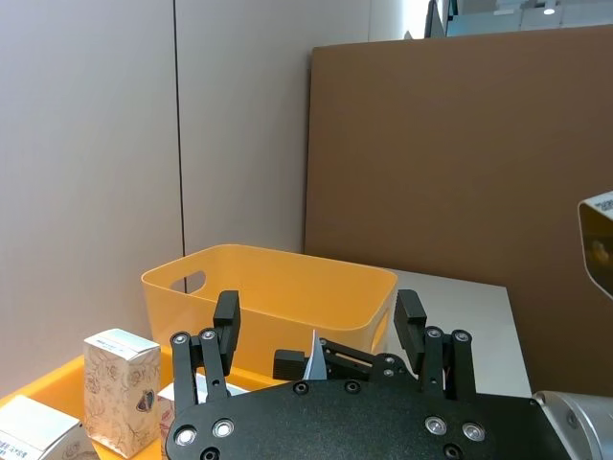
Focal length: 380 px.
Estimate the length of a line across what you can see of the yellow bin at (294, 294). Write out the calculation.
Real size ≈ 29.8 cm
Edges: (144, 292), (385, 332)
Apparent size = √((385 − 144)² + (332 − 292)²) = 244 px
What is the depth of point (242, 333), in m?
0.40
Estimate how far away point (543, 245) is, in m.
0.77
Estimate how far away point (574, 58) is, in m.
0.67
